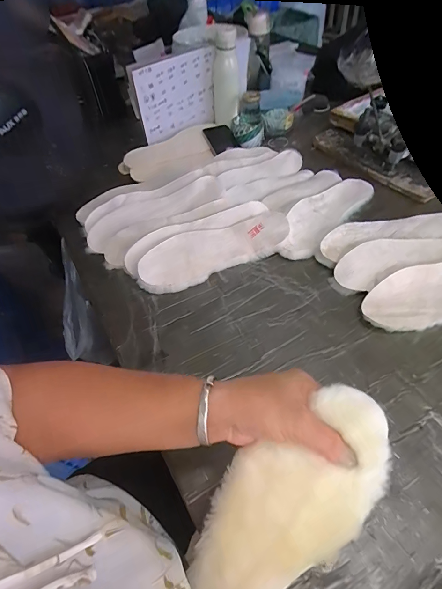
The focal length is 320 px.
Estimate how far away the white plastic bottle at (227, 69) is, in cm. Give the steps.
Endpoints: (225, 24), (229, 127)
Real span: about 25.7 cm
Apparent span = sqrt((229 - 225)^2 + (127 - 24)^2) = 103 px
Depth = focal length * real span / apparent span = 320 * 25.7 / 103 = 79.8 cm
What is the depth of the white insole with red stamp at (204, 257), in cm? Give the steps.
Endpoints: (138, 279), (288, 221)
Real span: about 29.1 cm
Apparent span = sqrt((288 - 138)^2 + (279 - 221)^2) = 161 px
Depth = focal length * real span / apparent span = 320 * 29.1 / 161 = 57.8 cm
